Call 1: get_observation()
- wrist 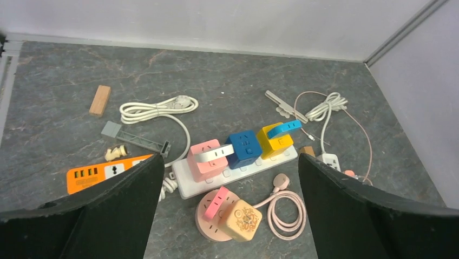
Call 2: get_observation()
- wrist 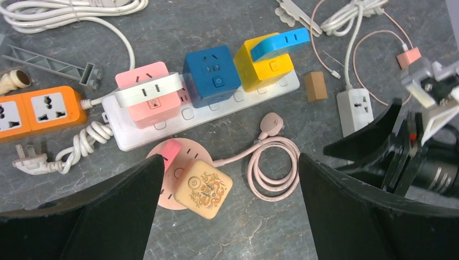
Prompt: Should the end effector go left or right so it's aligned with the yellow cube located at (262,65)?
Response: right

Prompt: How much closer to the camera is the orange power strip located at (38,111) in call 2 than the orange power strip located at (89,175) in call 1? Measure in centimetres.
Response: 13.7cm

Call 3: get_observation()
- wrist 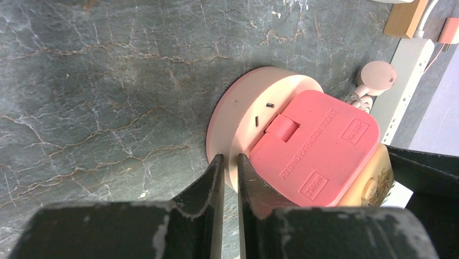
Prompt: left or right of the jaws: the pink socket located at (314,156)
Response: right

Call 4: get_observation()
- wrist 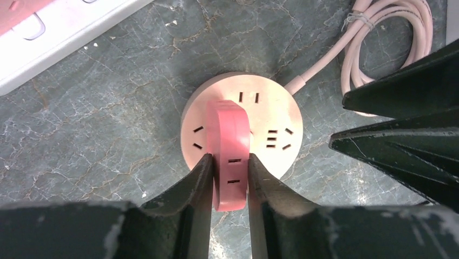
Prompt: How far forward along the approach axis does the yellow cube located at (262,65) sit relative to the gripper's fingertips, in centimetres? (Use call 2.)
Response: 18.9cm

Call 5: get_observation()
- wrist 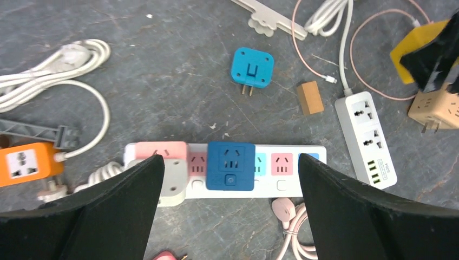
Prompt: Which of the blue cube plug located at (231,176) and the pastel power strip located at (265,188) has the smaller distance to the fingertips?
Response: the blue cube plug

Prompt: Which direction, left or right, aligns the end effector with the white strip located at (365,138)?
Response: right

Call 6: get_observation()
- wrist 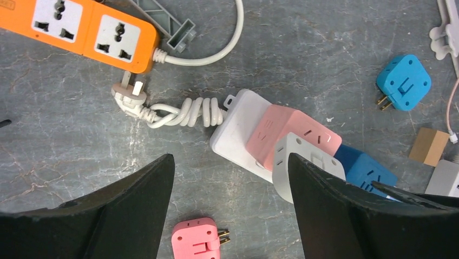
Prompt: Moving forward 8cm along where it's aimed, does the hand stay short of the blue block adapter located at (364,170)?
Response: no

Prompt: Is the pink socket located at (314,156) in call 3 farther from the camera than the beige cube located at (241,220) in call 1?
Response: no

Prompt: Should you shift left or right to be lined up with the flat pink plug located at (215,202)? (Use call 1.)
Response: left

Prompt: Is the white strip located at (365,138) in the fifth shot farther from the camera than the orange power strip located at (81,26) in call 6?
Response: yes

